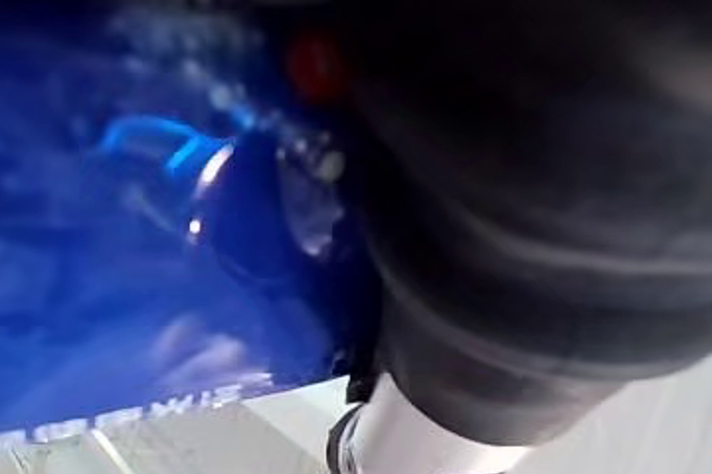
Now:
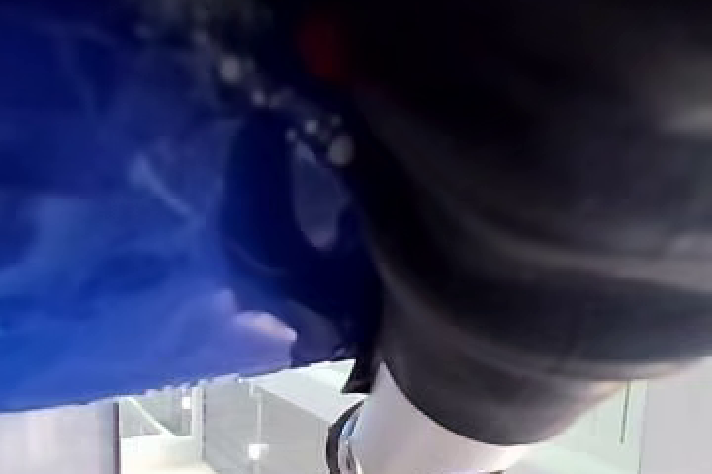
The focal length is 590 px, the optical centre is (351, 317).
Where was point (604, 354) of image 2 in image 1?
on the gripper
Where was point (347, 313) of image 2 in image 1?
on the gripper
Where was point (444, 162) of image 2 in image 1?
on the gripper
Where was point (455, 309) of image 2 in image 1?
on the gripper
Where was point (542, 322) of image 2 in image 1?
on the gripper
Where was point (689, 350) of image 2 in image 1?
on the gripper
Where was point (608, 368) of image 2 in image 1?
on the gripper
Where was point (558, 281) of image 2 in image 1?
on the gripper
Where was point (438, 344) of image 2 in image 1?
on the gripper
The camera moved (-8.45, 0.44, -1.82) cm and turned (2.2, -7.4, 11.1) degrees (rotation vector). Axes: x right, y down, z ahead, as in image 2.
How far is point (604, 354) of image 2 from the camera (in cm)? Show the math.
In image 1: it moves with the camera, so can't triangulate
Estimated depth ≈ 6.4 cm
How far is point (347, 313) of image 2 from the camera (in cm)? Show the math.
In image 1: it moves with the camera, so can't triangulate
Estimated depth ≈ 7.2 cm
